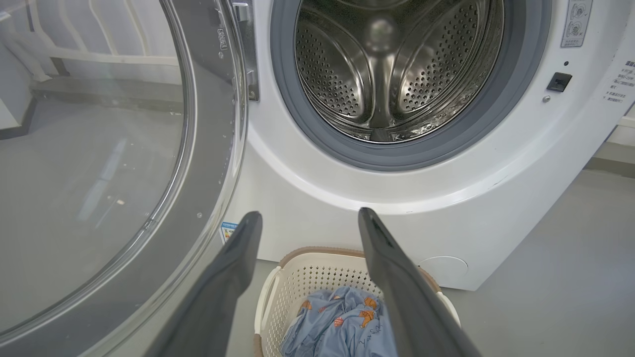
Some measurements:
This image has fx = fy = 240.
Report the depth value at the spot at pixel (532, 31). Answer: Roughly 24.6 cm.
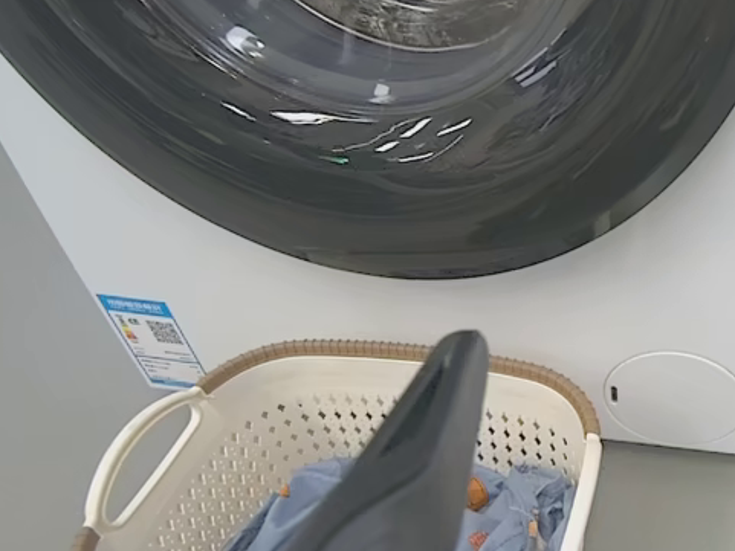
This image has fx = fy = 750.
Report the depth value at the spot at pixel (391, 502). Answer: Roughly 7.9 cm.
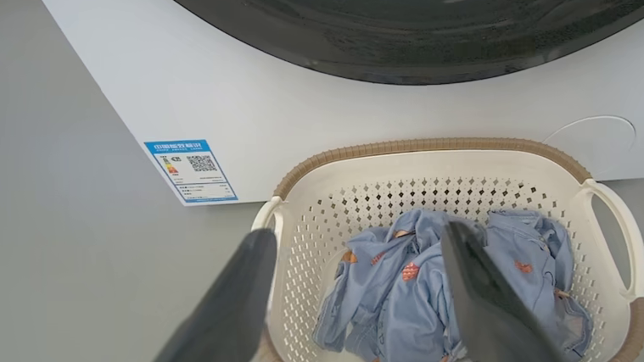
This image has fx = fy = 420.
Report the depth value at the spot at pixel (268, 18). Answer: Roughly 28.5 cm.
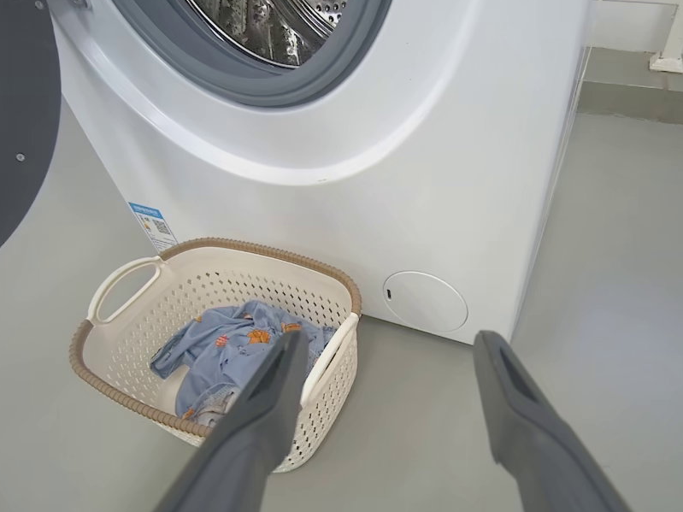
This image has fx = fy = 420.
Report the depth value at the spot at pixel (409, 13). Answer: Roughly 30.3 cm.
